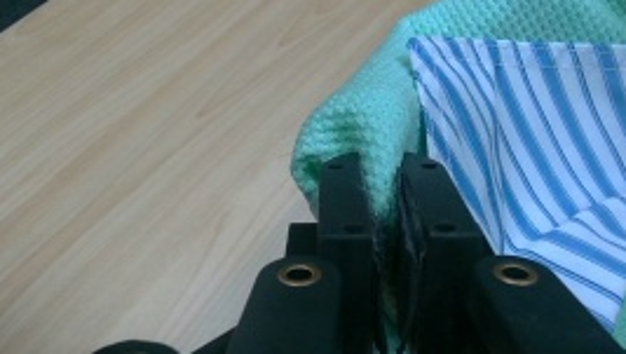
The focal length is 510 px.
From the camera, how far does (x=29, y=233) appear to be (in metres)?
0.285

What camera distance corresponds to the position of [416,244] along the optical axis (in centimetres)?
8.5

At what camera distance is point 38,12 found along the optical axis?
399 millimetres

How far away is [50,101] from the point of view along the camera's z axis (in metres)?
0.342

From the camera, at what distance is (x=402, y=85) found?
0.125 m

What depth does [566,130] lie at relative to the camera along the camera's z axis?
136mm

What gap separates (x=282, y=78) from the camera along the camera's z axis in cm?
33.1

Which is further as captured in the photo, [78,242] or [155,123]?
[155,123]

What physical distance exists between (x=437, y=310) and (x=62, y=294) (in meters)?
0.235

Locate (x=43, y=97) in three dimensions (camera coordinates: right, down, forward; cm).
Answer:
(-17.6, -5.2, 34.6)

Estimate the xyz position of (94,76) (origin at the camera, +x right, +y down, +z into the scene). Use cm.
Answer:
(-14.5, -6.7, 35.2)

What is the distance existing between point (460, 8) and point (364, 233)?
0.299ft

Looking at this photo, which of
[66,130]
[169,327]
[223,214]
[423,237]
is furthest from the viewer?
[66,130]

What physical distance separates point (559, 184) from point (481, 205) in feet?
0.079

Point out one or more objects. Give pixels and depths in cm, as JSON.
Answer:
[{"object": "green waffle-weave cloth", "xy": [596, 3], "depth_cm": 14.3}]

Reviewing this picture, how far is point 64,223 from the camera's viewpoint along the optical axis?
0.286m

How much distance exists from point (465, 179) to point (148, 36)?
0.304 metres

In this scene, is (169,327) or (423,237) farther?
(169,327)
